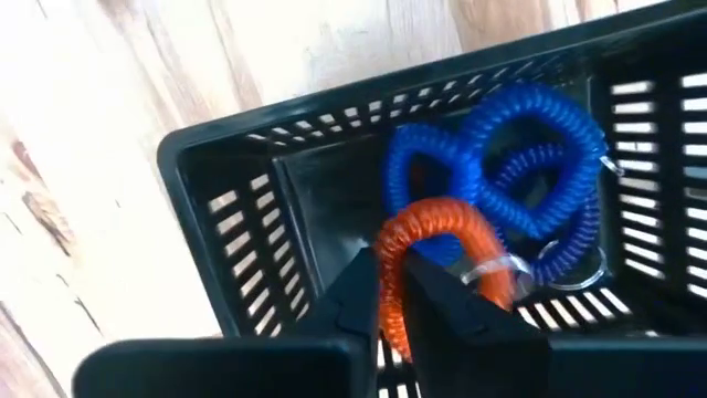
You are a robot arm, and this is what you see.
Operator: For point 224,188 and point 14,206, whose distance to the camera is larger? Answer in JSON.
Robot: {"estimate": "point 14,206"}
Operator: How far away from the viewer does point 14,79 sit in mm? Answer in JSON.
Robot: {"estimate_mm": 138}
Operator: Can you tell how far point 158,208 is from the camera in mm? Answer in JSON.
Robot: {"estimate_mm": 150}
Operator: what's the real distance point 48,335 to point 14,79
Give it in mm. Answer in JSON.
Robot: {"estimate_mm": 113}
